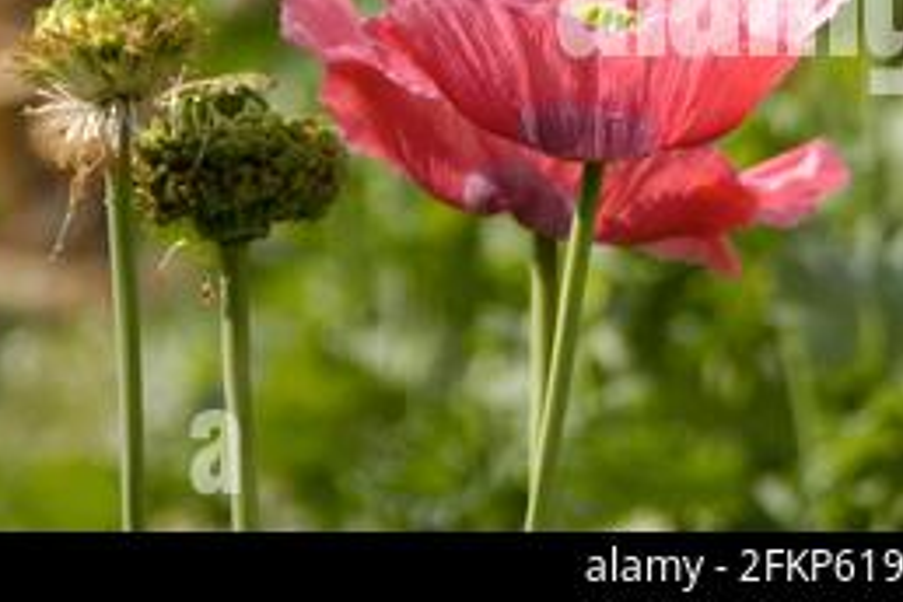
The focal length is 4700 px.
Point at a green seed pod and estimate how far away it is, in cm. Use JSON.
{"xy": [232, 162], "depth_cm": 79.9}
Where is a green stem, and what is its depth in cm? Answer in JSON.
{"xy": [127, 316], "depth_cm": 81.2}
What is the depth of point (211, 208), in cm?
80.0
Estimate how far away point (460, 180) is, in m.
0.850
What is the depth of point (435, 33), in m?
0.797
